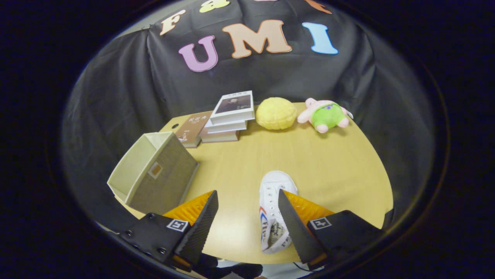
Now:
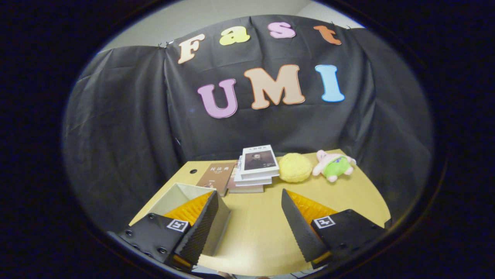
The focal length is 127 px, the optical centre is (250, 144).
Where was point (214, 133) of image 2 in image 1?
[197, 88]
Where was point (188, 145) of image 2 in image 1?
[173, 103]
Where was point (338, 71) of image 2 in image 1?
[329, 30]
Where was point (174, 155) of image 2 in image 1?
[159, 115]
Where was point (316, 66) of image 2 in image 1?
[303, 23]
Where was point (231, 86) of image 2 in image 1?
[210, 41]
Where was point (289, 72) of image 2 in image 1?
[272, 25]
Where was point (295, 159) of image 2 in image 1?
[276, 101]
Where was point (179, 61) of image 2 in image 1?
[161, 33]
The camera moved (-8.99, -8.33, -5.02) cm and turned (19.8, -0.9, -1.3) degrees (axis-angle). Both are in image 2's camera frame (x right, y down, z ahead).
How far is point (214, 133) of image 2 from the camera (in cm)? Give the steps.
In image 1: (197, 88)
Lens distortion: too large to triangulate
Depth by eye ~ 95.1 cm
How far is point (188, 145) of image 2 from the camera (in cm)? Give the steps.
In image 1: (173, 103)
Lens distortion: too large to triangulate
Depth by eye ~ 103.0 cm
